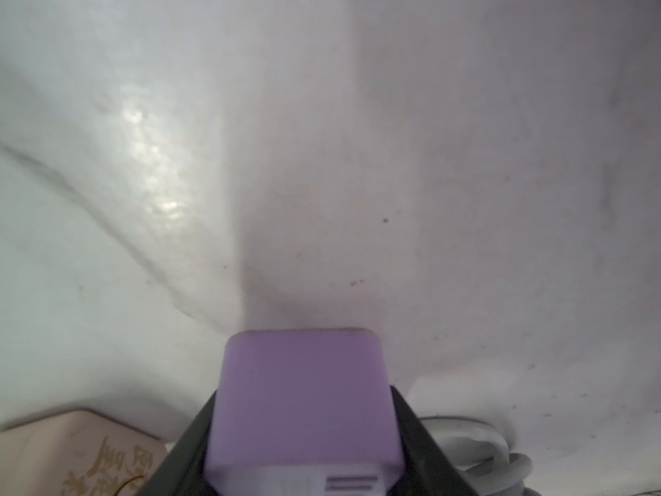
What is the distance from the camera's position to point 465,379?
0.360 feet

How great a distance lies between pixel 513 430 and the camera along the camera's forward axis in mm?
149

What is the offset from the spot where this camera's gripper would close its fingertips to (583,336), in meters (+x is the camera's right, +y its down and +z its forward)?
(0.088, -0.022, 0.000)

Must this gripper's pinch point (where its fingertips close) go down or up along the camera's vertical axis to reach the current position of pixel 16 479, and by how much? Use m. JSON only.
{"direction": "down", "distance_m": 0.024}

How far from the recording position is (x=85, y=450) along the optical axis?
98mm

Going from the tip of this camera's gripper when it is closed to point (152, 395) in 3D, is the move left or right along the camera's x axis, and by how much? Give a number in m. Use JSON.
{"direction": "left", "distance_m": 0.059}

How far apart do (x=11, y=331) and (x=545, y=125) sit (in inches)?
5.27

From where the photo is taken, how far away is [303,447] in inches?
2.59

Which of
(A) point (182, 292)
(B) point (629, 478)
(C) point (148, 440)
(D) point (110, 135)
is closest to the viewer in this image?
(D) point (110, 135)

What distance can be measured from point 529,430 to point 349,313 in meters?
0.138

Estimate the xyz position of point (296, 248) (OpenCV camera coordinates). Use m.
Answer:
(-0.008, 0.000, 0.062)

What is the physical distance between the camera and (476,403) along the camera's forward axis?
0.125m

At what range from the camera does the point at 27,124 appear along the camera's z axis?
0.041 m

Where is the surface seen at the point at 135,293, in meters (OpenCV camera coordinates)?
(-0.049, 0.011, 0.066)

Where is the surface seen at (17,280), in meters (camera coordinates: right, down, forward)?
(-0.074, 0.007, 0.060)

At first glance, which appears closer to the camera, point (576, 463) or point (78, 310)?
point (78, 310)

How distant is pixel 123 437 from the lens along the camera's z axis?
111mm

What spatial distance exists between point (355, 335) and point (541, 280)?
0.050 m

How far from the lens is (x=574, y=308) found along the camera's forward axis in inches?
3.37

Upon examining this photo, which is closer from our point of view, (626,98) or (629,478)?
(626,98)

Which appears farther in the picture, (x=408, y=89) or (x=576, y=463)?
(x=576, y=463)

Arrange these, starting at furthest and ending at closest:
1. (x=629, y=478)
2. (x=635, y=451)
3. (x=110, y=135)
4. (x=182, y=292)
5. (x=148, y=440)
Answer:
(x=629, y=478) → (x=635, y=451) → (x=148, y=440) → (x=182, y=292) → (x=110, y=135)

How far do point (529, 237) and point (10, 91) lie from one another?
9.9 cm

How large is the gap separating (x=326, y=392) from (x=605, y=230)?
7.4 centimetres

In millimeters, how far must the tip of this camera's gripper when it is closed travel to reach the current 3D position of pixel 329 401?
28

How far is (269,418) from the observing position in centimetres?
6.8

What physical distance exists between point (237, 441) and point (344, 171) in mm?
62
